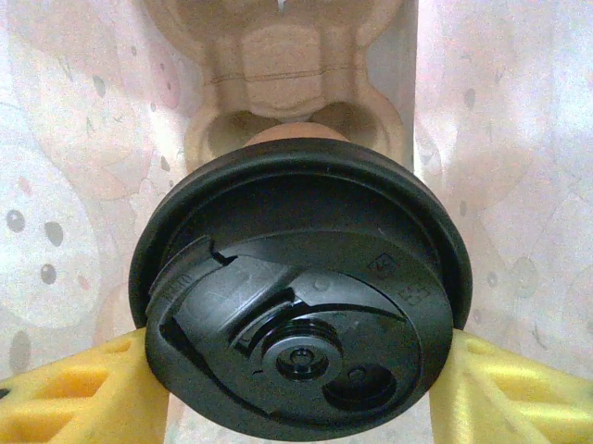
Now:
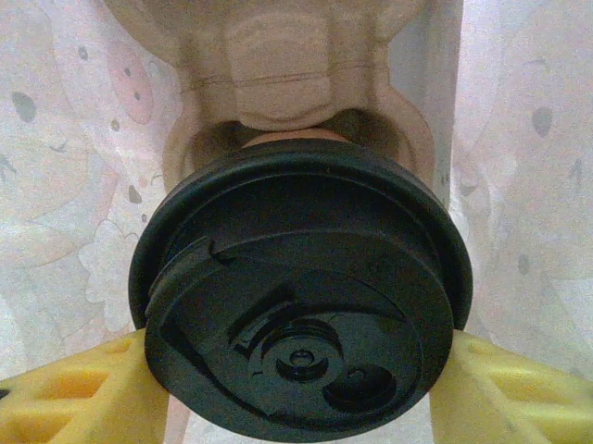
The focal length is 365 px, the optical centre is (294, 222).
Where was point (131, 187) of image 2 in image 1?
[162, 157]
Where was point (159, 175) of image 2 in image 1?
[182, 151]
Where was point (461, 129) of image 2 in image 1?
[421, 111]
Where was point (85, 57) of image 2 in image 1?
[135, 52]
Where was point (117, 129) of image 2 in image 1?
[154, 110]
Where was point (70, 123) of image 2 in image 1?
[125, 101]
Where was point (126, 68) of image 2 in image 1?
[161, 63]
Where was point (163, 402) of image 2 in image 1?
on the gripper
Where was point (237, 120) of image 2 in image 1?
[247, 110]
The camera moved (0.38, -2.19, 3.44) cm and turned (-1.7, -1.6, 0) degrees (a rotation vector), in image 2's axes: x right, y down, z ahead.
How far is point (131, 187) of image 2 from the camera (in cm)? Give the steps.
Same point in image 1: (162, 157)
Lens distortion: small
Without the rotation = (162, 157) rotated by (1.7, 1.6, 0) degrees = (173, 146)
Disparity in x = 173 − 131 = 42 px
Pixels from centre = 173 − 294 = -121 px
Depth = (focal length × move right − pixels from centre × move ahead) ÷ disparity = (365 × 0.38 − (-121) × 3.44) ÷ 42 = (138.7 − (-416.24)) ÷ 42 = 554.94 ÷ 42 = 13.2 cm
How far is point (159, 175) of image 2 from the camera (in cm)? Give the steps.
Same point in image 1: (182, 151)
Lens distortion: small
Without the rotation = (182, 151) rotated by (1.7, 1.6, 0) degrees = (192, 140)
Disparity in y = 140 − 175 = -35 px
Pixels from centre = 140 − 222 = -82 px
Depth = (focal length × move down − pixels from centre × move ahead) ÷ disparity = (365 × (-2.19) − (-82) × 3.44) ÷ (-35) = (-799.35 − (-282.08)) ÷ (-35) = -517.27 ÷ (-35) = 14.8 cm
